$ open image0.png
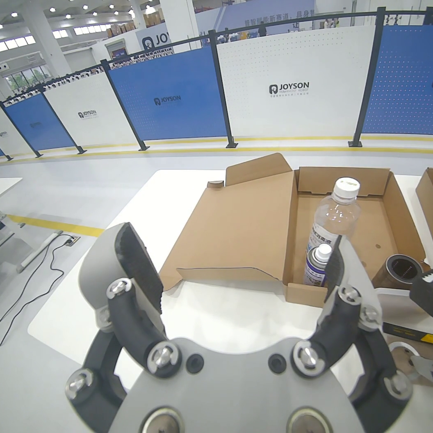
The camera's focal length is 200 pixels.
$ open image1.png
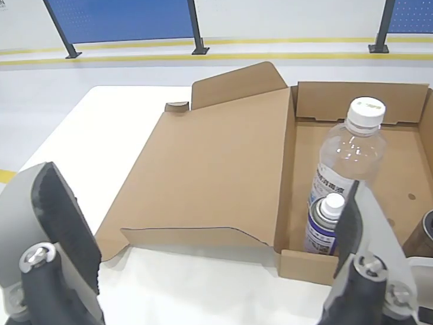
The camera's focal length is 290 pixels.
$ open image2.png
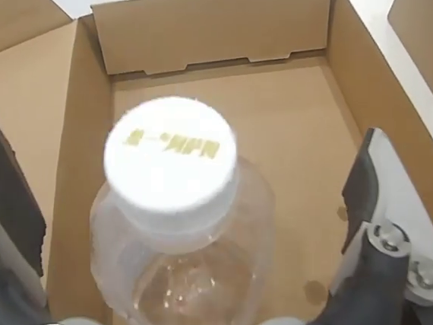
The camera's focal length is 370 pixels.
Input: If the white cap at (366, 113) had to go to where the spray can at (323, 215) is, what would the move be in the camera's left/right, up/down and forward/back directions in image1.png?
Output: left by 0.026 m; down by 0.095 m; forward by 0.030 m
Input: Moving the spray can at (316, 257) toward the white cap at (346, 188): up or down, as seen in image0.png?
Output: up
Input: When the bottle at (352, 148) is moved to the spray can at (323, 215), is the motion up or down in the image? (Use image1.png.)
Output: down
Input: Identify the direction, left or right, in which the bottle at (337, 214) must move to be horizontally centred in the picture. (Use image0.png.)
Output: left
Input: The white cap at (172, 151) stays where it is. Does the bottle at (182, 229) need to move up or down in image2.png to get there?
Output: up
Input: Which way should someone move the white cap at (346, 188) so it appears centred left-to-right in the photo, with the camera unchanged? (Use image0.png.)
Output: left
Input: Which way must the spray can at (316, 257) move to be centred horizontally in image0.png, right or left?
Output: left
